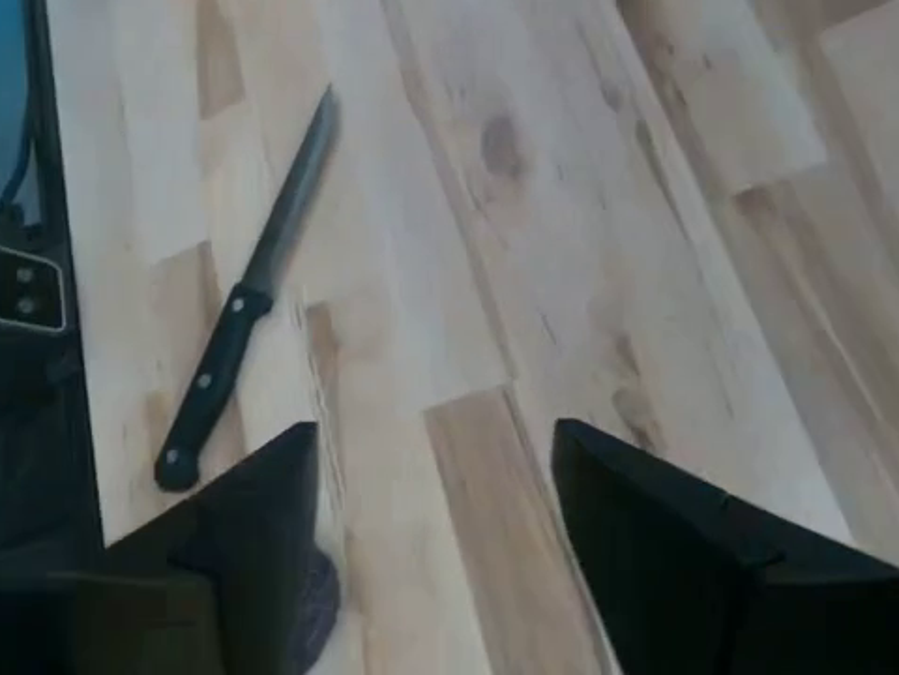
Query: Would a 30 centimeters advance of the TCP along its approach vector fall short of the black-handled knife at (253,293)? Yes or no?
Result: No
Query: The black-handled knife at (253,293) is to the right of the end effector, true? Yes or no?
Result: No
